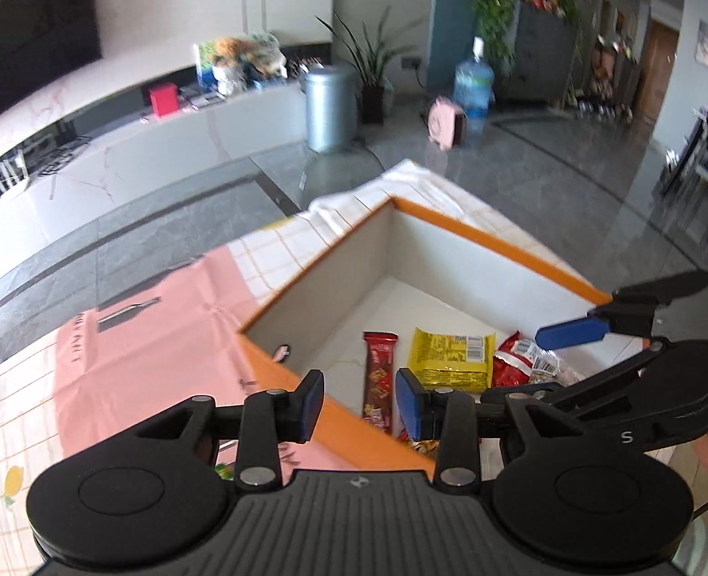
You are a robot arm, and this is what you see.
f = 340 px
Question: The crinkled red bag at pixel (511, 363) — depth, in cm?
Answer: Approximately 29.0 centimetres.

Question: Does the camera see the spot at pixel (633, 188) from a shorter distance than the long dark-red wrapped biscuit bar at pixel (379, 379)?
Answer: No

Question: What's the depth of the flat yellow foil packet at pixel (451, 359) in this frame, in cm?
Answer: About 30.2 centimetres from the camera.

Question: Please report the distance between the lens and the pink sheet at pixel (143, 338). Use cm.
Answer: I'd say 32.8 centimetres.

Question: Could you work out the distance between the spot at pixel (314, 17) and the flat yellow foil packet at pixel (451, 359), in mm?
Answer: roughly 1846 millimetres

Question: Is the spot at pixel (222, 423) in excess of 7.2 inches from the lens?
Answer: No

